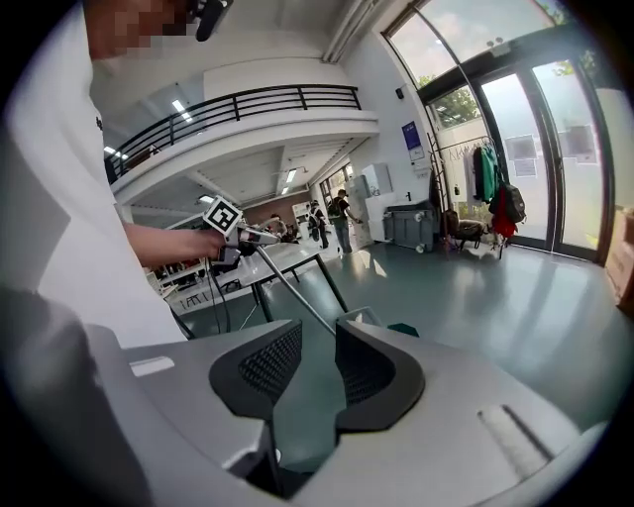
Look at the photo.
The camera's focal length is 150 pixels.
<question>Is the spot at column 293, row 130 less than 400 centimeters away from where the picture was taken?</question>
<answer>yes</answer>
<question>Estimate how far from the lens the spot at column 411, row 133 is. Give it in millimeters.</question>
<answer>1948</answer>
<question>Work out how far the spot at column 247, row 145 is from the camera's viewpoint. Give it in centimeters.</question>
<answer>195.9</answer>
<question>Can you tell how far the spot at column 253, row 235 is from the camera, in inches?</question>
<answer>14.3</answer>
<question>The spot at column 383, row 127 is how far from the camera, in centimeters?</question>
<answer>239.8</answer>
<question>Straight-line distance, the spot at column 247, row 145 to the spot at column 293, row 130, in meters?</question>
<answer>0.811</answer>
